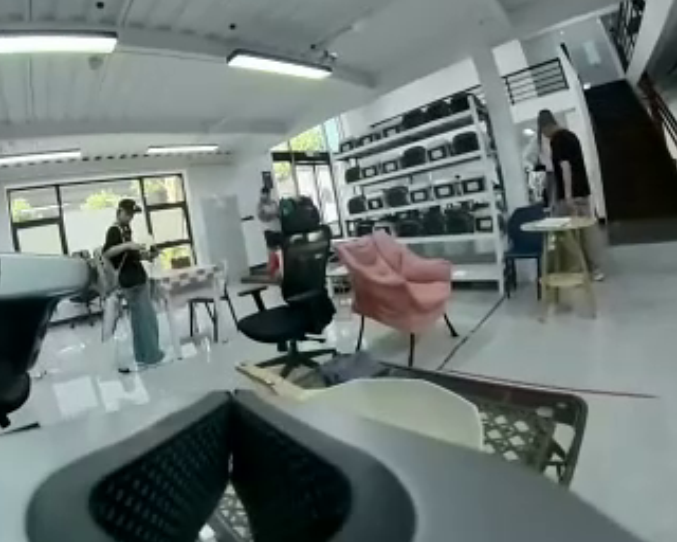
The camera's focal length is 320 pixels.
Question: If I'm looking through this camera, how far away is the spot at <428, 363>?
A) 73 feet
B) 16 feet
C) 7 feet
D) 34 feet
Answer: C

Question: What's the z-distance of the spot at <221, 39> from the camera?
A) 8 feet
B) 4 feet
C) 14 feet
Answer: A

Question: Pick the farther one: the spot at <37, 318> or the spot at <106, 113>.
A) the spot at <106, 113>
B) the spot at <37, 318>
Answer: A

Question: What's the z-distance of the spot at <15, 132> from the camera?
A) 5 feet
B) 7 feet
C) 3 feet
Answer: B

